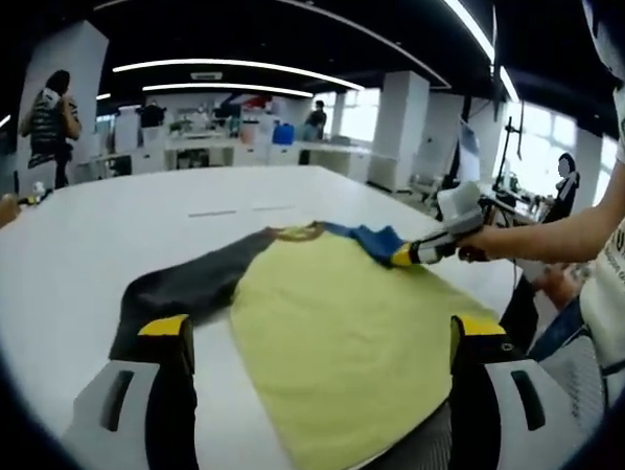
[INFO] camera-to-yellow-bodied garment seen at 343,335 distance: 24.6 cm
[INFO] distance from camera to the spot at 406,239: 51.8 cm
[INFO] far object the spot at 309,148 vs the blue sleeve seen at 369,239: the spot at 309,148
[INFO] far object the spot at 372,225 vs the spot at 457,163: the spot at 457,163
[INFO] the spot at 344,168/the spot at 281,404 closer to camera: the spot at 281,404
